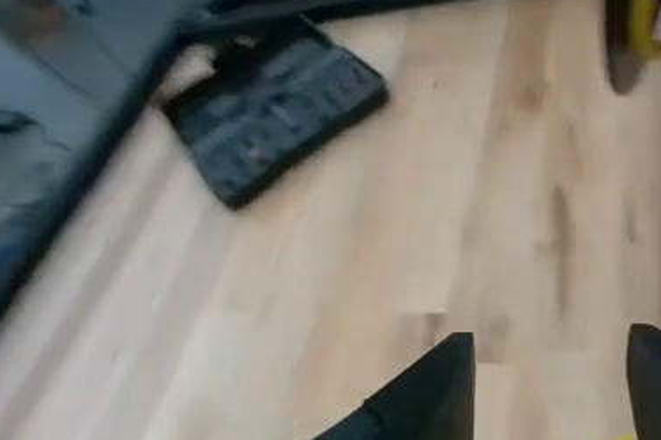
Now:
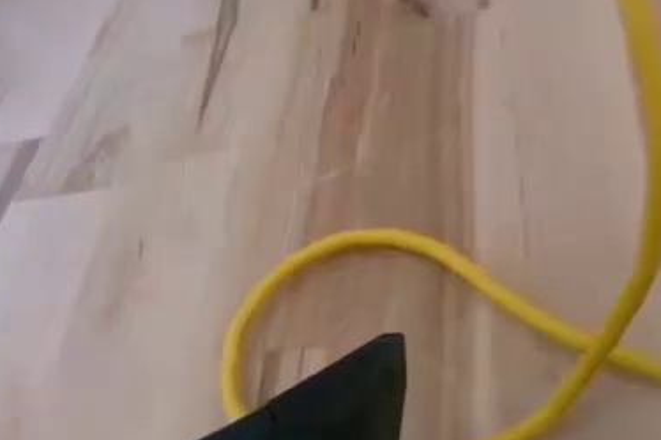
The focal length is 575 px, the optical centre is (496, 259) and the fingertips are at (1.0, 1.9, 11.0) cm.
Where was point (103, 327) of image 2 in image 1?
out of view
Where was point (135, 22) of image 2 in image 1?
[487, 225]
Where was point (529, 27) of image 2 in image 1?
out of view
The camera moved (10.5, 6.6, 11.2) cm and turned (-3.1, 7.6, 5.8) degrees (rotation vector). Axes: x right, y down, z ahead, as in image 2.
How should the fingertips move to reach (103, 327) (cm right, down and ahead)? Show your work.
In image 1: out of view, so can't triangulate
Depth ≈ 16.7 cm
Right of the camera ≈ -11.6 cm
Down from the camera ≈ 2.0 cm
From the fingertips = (right, down, depth) - fingertips = (-11.6, 2.0, 16.7) - (1.0, 1.9, 11.0) = (-12.6, 0.1, 5.7) cm
Would closing now pinch that exact spot? no
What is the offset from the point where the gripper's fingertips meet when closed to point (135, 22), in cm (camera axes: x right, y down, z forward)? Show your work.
In image 1: (487, 225)
Lens distortion: small
With the camera's turn undone = (487, 225) rotated by (3.1, -7.6, -5.8) degrees = (405, 198)
Parallax in x = 405 - 135 = 270 px
Pixels from centre = 405 - 496 = -91 px
Depth = (focal length * move right - pixels from centre * move ahead) / parallax = (575 * 10.5 - (-91) * 11.2) / 270 = (6037.5 - (-1019.2)) / 270 = 7056.7 / 270 = 26.1 cm
Right of the camera ≈ -16.6 cm
Down from the camera ≈ -10.9 cm
From the fingertips = (right, down, depth) - fingertips = (-16.6, -10.9, 26.1) - (1.0, 1.9, 11.0) = (-17.6, -12.8, 15.1) cm
Would closing now pinch that exact spot? no
